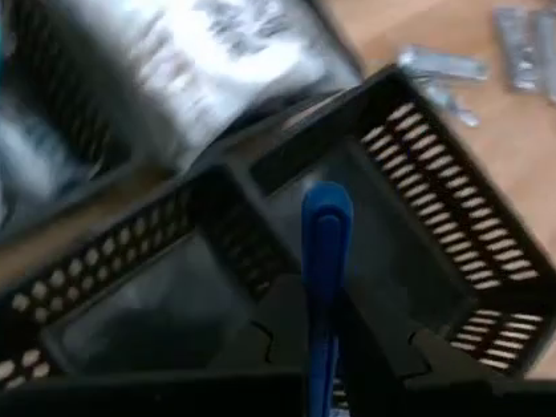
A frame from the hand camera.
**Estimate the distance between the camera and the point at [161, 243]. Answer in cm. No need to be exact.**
20cm.

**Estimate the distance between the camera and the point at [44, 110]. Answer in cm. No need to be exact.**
20cm.

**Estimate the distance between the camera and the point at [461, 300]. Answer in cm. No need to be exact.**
26cm.

